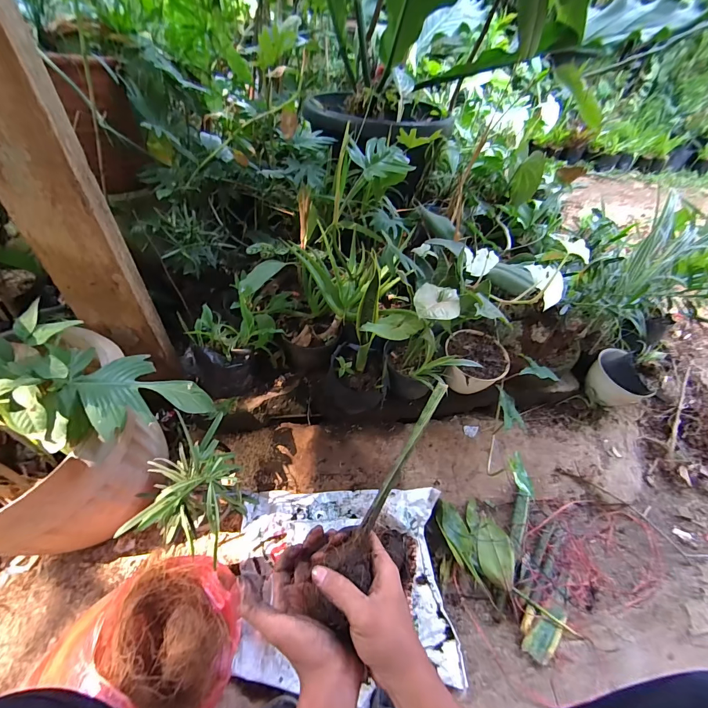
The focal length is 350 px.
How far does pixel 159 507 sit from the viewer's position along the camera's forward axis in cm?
45.1

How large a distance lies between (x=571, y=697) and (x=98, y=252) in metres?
1.042

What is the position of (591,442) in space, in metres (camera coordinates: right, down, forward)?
(0.595, 0.221, 0.877)

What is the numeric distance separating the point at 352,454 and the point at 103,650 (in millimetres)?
500

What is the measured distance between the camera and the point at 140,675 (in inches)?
15.42

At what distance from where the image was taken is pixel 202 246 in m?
0.813

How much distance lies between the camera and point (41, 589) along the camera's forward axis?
59.7cm

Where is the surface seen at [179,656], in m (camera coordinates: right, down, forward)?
(-0.205, 0.356, 0.412)

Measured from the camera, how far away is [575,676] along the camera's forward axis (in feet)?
1.880

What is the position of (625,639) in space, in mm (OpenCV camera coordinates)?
(472, 497, 610)

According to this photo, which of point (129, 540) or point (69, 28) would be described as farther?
point (69, 28)

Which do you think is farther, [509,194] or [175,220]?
[509,194]

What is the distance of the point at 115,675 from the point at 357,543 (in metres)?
0.305

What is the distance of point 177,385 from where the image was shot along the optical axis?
1.864 ft

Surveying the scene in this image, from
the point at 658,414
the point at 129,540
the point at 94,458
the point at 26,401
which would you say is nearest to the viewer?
the point at 26,401

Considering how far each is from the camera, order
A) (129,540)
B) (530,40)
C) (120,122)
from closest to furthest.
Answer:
(129,540) → (530,40) → (120,122)

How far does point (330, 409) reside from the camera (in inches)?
32.25

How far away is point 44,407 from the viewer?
0.445 m

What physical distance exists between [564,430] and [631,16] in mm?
1069

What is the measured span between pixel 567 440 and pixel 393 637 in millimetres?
737

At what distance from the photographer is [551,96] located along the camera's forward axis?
3.897 ft

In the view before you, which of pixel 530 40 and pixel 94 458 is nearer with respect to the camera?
pixel 94 458

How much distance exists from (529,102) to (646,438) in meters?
1.158
